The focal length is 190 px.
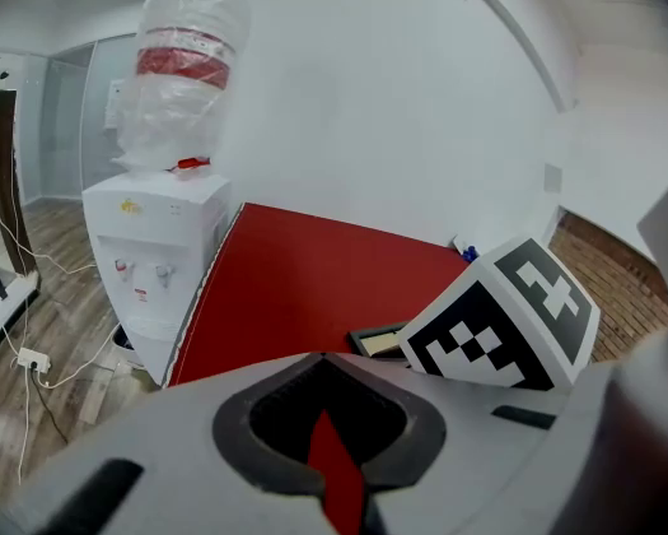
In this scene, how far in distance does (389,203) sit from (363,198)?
12.5 centimetres

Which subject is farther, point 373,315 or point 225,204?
point 225,204

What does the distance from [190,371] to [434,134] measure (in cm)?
97.4

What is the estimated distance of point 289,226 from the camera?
21.43 inches

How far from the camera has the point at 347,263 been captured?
0.462m

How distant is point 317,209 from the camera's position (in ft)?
2.280

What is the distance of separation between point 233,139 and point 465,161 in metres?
0.959

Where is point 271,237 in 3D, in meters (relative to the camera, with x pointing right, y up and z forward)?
(-0.152, 0.073, 0.450)

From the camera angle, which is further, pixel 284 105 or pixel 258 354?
pixel 284 105

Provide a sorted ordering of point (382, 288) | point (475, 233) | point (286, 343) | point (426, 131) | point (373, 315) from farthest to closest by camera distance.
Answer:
point (475, 233)
point (426, 131)
point (382, 288)
point (373, 315)
point (286, 343)

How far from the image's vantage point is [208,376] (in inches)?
5.99

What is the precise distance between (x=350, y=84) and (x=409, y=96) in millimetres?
229

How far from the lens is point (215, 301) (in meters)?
0.235

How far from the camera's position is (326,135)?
1.844ft

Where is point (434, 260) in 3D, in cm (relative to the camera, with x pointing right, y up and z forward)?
(39.4, 2.6, 71.2)

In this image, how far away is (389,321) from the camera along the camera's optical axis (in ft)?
1.058

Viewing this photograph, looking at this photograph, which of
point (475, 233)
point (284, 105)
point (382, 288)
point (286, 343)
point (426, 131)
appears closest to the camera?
point (286, 343)

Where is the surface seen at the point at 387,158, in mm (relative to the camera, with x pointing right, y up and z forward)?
(205, 407, 653)

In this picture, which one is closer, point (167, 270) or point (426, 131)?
point (167, 270)

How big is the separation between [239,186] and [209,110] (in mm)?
309

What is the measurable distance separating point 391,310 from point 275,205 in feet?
1.726

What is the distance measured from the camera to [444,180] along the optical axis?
75.9 cm

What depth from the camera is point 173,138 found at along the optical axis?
257 millimetres
